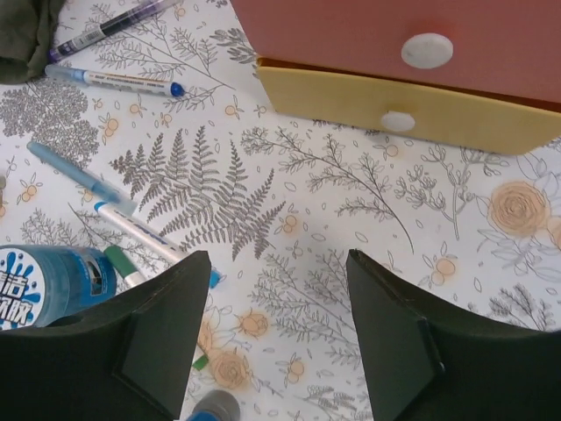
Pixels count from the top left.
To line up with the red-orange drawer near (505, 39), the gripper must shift right.
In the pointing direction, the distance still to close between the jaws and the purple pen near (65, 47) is 234 mm.
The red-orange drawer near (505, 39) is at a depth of 141 mm.
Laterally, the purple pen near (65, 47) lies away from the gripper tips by 197 mm left.
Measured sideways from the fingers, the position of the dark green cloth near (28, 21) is 224 mm left.
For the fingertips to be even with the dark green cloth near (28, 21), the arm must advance 244 mm.
